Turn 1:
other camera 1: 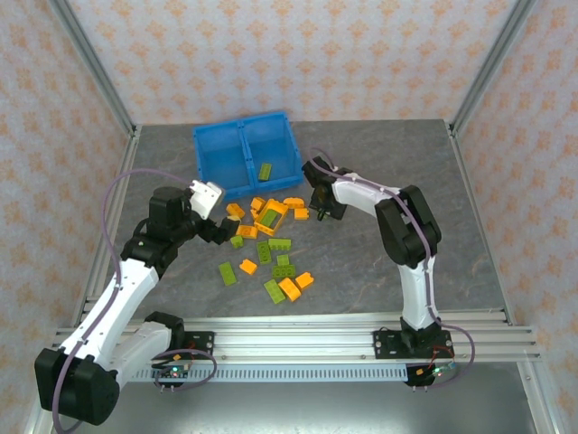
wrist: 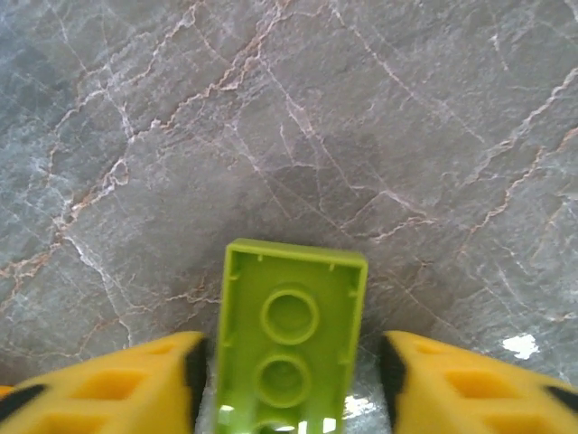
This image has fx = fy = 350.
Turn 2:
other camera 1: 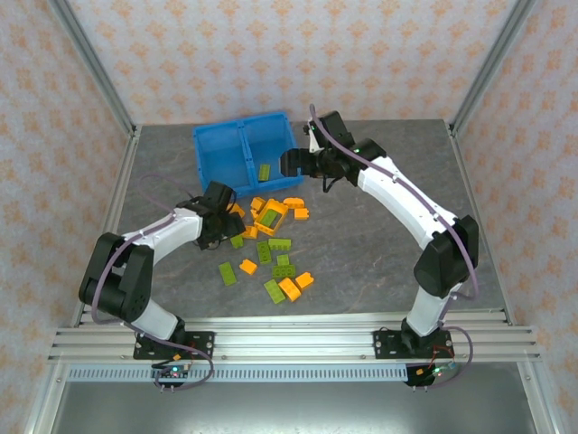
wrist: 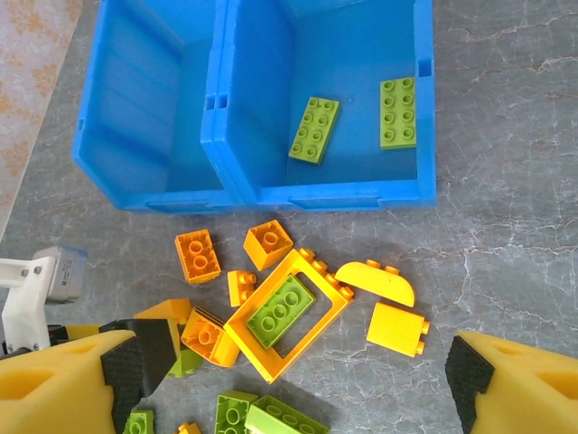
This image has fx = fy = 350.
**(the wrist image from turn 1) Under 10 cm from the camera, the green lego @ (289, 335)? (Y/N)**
Y

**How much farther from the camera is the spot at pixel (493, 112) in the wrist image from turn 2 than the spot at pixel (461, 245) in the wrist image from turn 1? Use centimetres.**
20.6

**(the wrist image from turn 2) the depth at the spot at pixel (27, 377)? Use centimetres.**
7.0

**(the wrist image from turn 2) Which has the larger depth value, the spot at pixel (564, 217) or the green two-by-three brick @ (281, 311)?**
green two-by-three brick @ (281, 311)

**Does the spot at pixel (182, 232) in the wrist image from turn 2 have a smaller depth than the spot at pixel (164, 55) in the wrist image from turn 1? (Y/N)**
N

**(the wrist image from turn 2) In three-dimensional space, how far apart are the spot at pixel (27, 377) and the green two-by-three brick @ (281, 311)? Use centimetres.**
26.2

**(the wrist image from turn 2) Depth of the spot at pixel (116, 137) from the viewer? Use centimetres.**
34.6

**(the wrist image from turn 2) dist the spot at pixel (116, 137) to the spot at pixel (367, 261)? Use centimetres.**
26.8

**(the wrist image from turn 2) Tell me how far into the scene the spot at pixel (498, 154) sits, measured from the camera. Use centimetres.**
28.8

